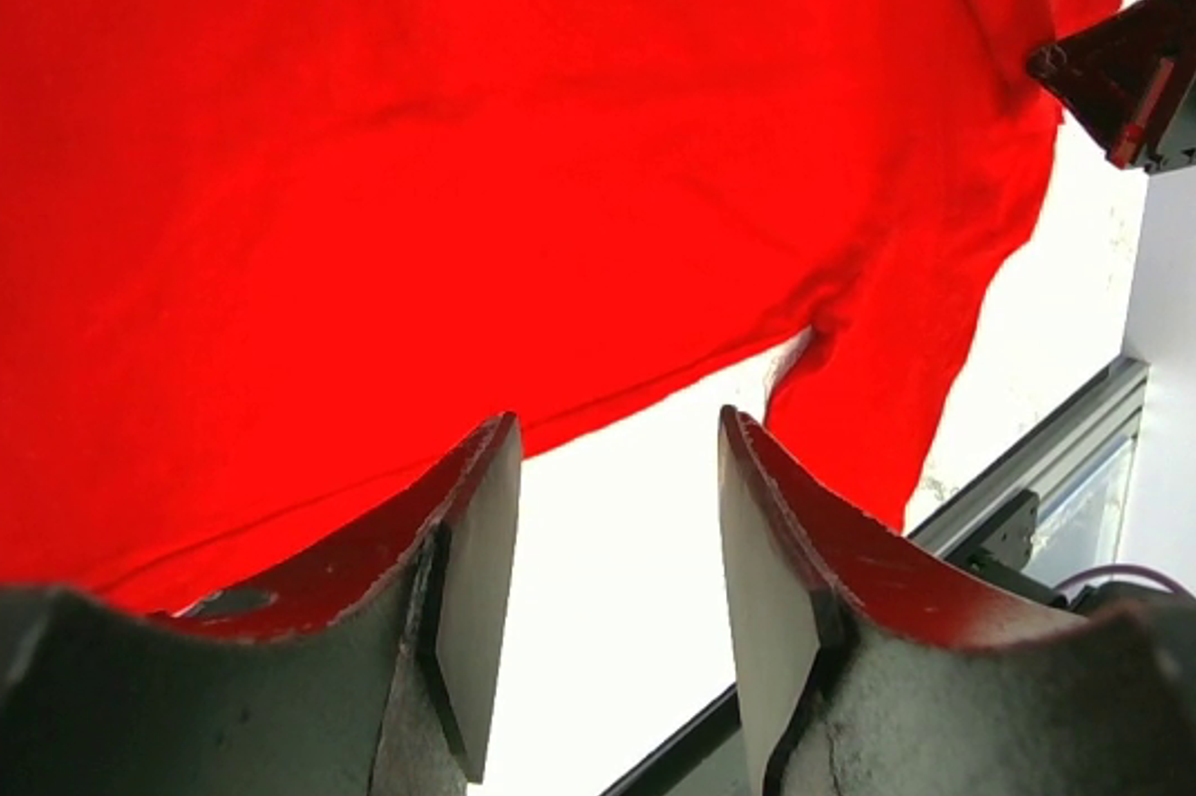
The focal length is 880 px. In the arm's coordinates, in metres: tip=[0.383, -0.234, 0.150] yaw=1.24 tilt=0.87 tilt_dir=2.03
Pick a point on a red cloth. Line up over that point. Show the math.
Red cloth: pixel (354, 117)
Where the gripper would land: (311, 272)
Error right in the image ≈ 0.017 m
Error up in the image ≈ 0.043 m
Image right, in the arm's axes = (cos(yaw), sin(yaw)) = (cos(1.24), sin(1.24)) = (0.325, 0.946)
Image up, in the arm's axes = (-sin(yaw), cos(yaw)) = (-0.946, 0.325)
Move = error right × image right + error up × image up = 0.017 × (0.325, 0.946) + 0.043 × (-0.946, 0.325) = (-0.035, 0.030) m
Target = tip + move = (0.383, -0.234) + (-0.035, 0.030) = (0.348, -0.204) m
Distance to move = √((-0.035)² + 0.030²) = 0.046 m
Lined up to begin with (within 0.02 m)? 0.046 ≥ 0.02, so no
